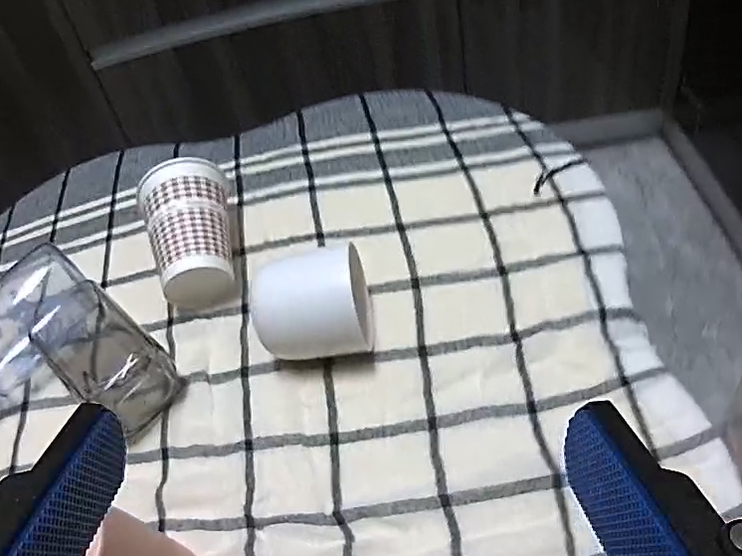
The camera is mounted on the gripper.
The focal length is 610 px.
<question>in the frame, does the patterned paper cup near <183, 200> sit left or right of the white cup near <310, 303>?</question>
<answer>left</answer>
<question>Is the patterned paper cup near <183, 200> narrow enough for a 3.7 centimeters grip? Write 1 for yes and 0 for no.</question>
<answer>0</answer>
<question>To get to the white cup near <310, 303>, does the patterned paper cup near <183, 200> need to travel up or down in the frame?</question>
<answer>down</answer>
